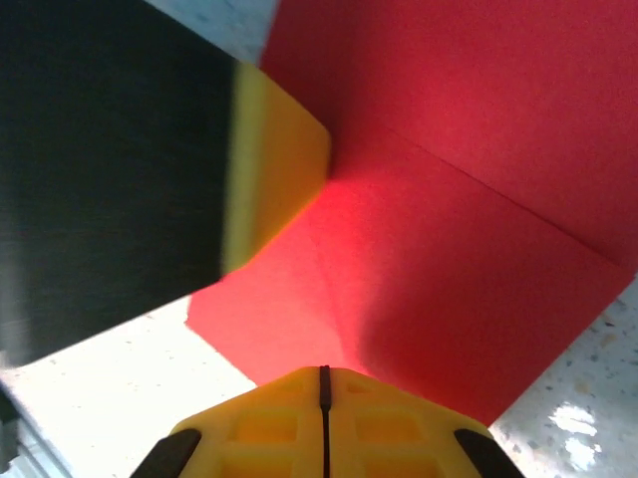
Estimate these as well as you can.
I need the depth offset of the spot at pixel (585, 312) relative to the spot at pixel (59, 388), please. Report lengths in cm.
-14.2 centimetres

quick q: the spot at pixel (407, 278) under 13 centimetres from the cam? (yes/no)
yes

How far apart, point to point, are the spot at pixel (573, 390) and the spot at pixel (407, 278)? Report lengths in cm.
4.2 centimetres

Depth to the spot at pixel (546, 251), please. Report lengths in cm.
7.8 centimetres

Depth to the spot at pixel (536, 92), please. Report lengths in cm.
7.2 centimetres

